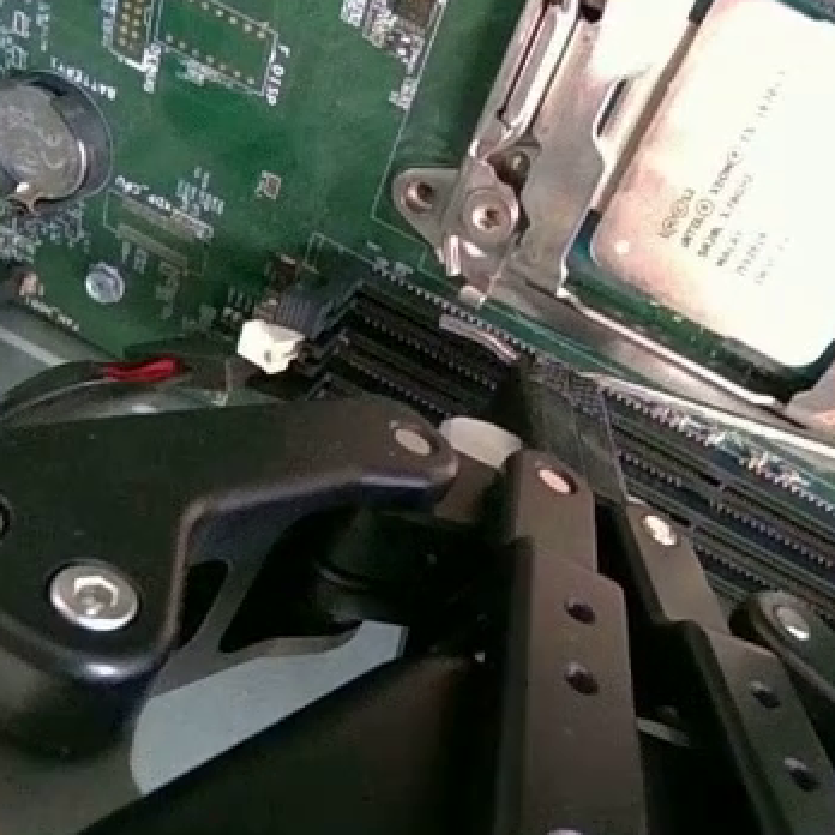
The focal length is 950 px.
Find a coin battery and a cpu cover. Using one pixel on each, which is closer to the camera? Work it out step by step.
Coin battery: at (41, 135), depth ≈ 16.3 cm
Cpu cover: at (538, 80), depth ≈ 13.2 cm
Depths: 13.2 < 16.3
Closer to the camera: cpu cover
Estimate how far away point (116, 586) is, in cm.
7.3
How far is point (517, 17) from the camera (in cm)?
13.5
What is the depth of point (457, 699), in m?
0.09
